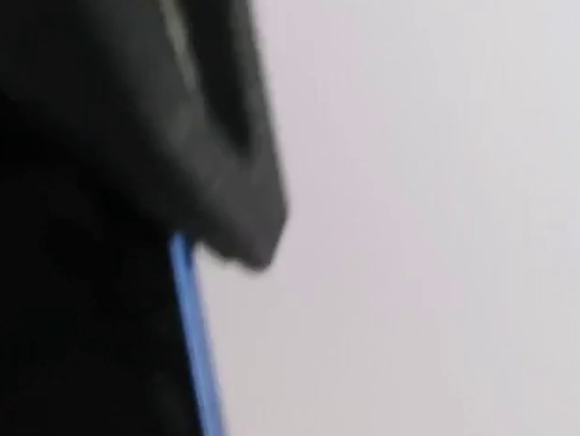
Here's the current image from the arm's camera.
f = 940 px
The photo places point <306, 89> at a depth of 29.0 inches.
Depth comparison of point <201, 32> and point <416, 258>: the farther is point <416, 258>.
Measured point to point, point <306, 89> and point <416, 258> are 6.2 inches apart.
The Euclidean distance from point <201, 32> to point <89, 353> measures 1.8 inches.
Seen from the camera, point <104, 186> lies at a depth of 4.8 inches.
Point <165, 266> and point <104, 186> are 0.5 inches apart.
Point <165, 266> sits 4.7 inches from the camera.
